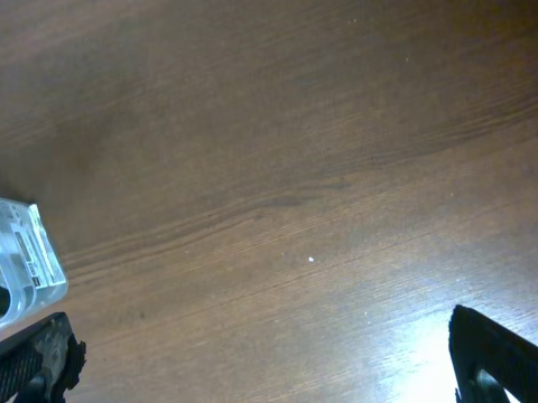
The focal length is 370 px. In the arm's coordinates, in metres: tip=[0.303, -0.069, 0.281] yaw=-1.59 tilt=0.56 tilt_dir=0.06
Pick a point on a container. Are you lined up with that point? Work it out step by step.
Container: pixel (24, 258)
Spot straight below the gripper: (260, 268)
Error right in the picture ≈ -0.218 m
Error up in the picture ≈ 0.009 m
Picture right, in the arm's axes = (cos(yaw), sin(yaw)) = (cos(-1.59), sin(-1.59)) = (-0.019, -1.000)
Picture up, in the arm's axes = (-sin(yaw), cos(yaw)) = (1.000, -0.019)
Move = error right · picture right + error up · picture up = -0.218 · (-0.019, -1.000) + 0.009 · (1.000, -0.019) = (0.013, 0.218) m
Goal = tip + move = (0.303, -0.069) + (0.013, 0.218) = (0.316, 0.149) m
Length of the move = √(0.013² + 0.218²) = 0.218 m
Lined up (within 0.02 m)? 0.218 ≥ 0.02, so no
